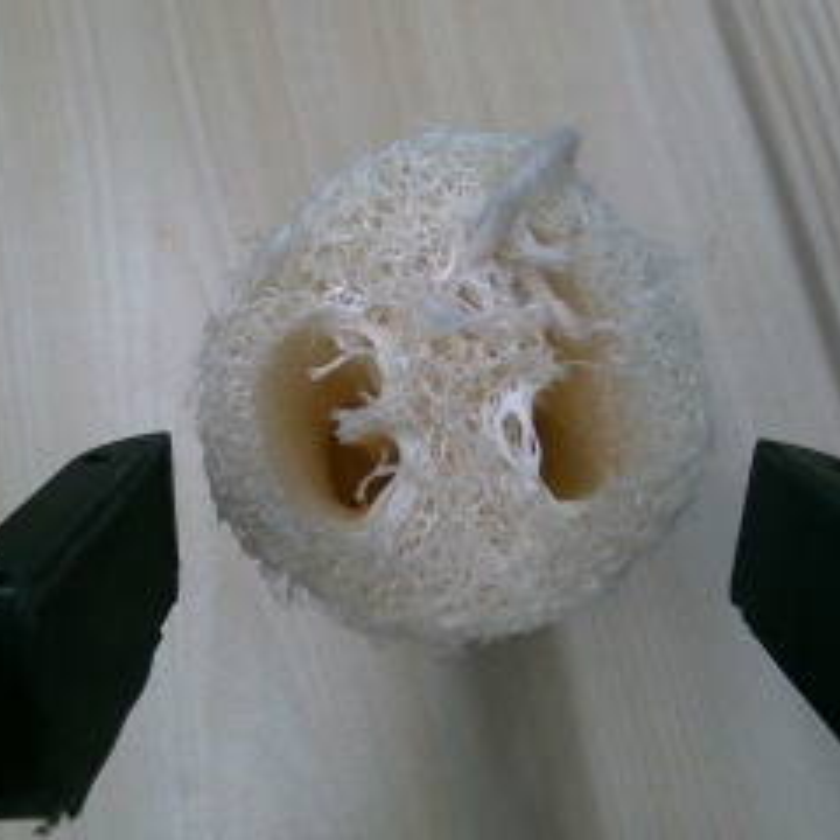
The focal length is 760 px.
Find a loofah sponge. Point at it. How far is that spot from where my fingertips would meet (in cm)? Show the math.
Where the fingertips would meet: at (440, 464), depth: about 11.2 cm
Loofah sponge: at (453, 383), depth: about 9.0 cm
Ahead = object depth - fingertip depth = 9.0 - 11.2 = -2.2 cm
Right of the fingertips: about 0.0 cm
Down from the fingertips: about -1.1 cm
Total distance = sqrt(ahead^2 + right^2 + down^2) = sqrt((-2.2)^2 + 0.0^2 + (-1.1)^2) = 2.5 cm
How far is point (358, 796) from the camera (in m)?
0.160
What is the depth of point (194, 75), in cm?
18.9
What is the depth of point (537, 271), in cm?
9.2
